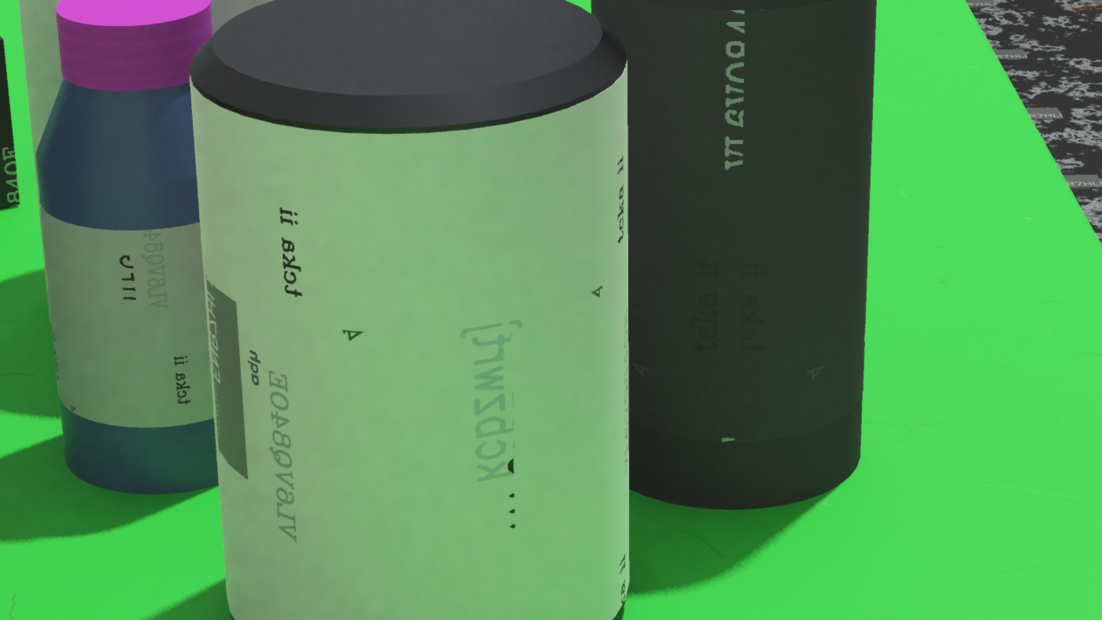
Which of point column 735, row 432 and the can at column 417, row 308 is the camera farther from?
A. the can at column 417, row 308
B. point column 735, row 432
B.
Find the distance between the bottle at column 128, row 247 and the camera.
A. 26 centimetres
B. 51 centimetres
B.
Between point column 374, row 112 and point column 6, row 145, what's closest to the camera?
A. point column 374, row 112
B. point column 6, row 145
A.
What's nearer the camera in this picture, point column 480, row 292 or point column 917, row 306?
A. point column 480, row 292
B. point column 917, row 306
A.
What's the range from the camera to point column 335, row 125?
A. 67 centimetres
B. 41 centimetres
B.
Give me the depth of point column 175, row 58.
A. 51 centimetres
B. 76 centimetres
A.
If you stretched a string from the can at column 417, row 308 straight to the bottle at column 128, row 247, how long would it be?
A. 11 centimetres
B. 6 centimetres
A.
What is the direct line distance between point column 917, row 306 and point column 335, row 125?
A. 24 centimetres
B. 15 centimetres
A.
